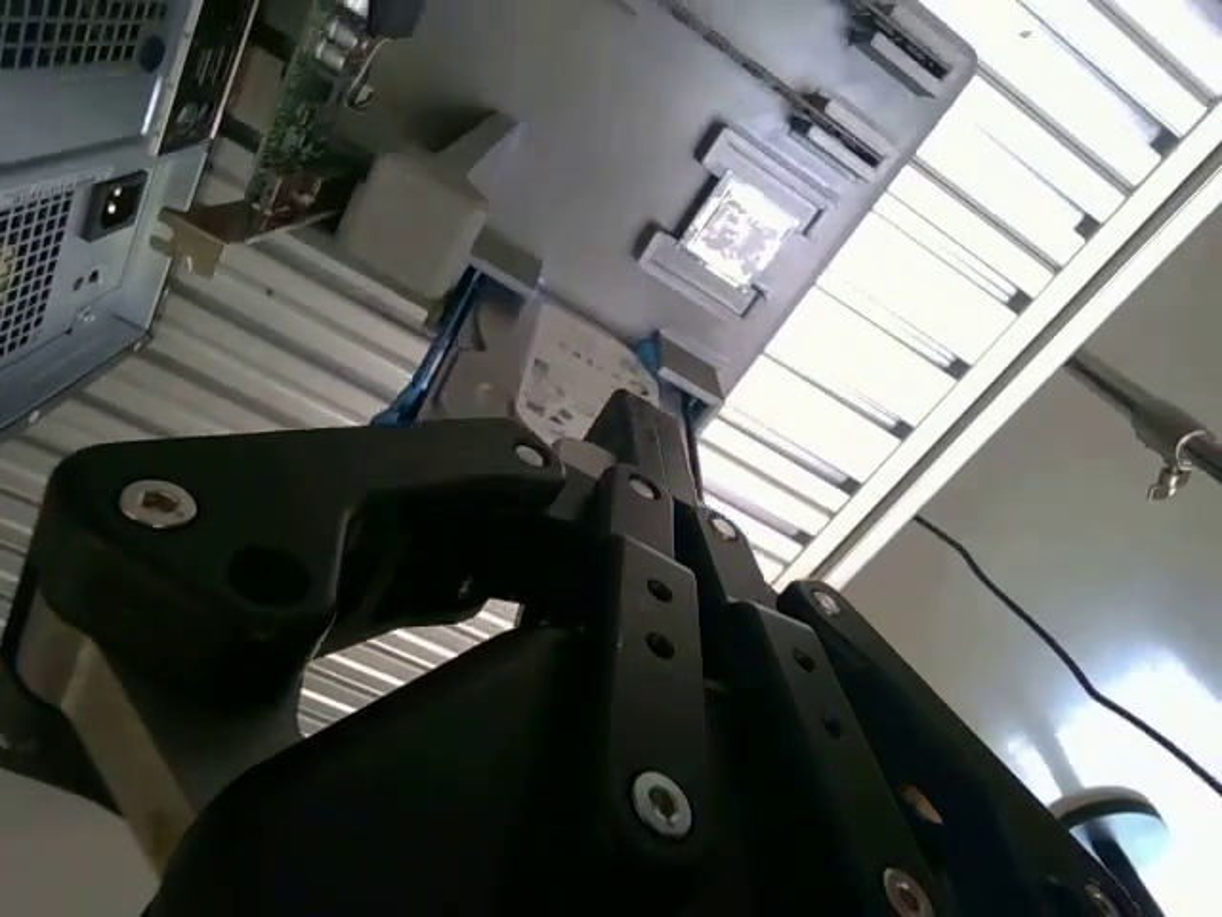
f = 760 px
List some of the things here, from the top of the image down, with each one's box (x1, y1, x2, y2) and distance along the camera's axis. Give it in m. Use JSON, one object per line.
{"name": "green circuit board", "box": [246, 0, 369, 203], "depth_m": 0.254}
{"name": "metal computer case", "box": [0, 139, 206, 434], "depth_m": 0.295}
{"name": "blue cable", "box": [370, 267, 483, 426], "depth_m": 0.219}

